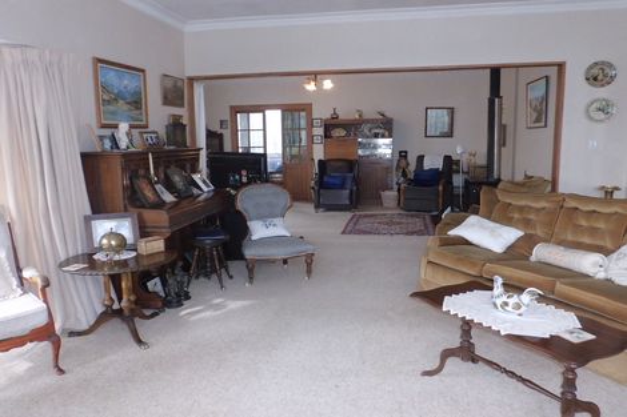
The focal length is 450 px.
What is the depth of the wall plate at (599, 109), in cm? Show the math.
Edge pixels: (585, 109), (616, 109)
Actual size: about 37.7 cm
Apparent size = 616 - 585 = 31 px
Distance = focal length * actual size / apparent size = 450 * 37.7 / 31 = 547.3 cm
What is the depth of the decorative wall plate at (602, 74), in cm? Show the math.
Edge pixels: (584, 74), (617, 74)
Actual size: about 33.8 cm
Apparent size = 617 - 584 = 33 px
Distance = focal length * actual size / apparent size = 450 * 33.8 / 33 = 460.9 cm
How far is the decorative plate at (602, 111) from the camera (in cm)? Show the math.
Edge pixels: (586, 109), (616, 109)
Actual size: about 37.1 cm
Apparent size = 616 - 586 = 30 px
Distance = focal length * actual size / apparent size = 450 * 37.1 / 30 = 556.5 cm
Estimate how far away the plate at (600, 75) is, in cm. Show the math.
Edge pixels: (584, 74), (617, 74)
Actual size: about 33.9 cm
Apparent size = 617 - 584 = 33 px
Distance = focal length * actual size / apparent size = 450 * 33.9 / 33 = 462.3 cm
